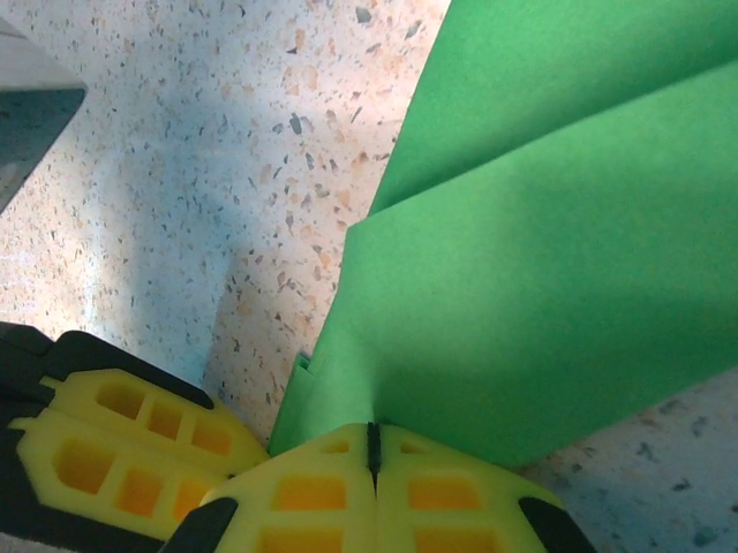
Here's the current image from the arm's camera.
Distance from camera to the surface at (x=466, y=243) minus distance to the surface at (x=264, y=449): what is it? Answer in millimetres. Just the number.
-49

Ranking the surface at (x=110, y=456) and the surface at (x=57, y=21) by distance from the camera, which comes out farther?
surface at (x=57, y=21)

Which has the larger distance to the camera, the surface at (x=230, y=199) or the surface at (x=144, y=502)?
surface at (x=230, y=199)

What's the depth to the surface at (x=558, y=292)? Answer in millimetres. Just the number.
64

